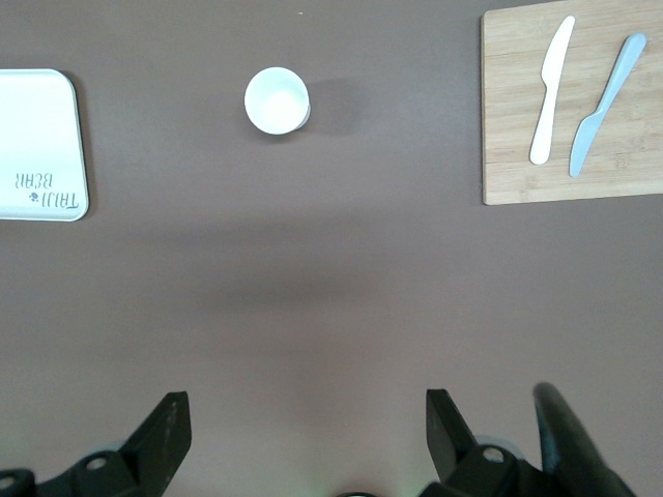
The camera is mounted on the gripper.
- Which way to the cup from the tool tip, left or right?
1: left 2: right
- 1
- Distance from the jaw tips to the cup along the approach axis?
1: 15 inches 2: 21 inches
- 1
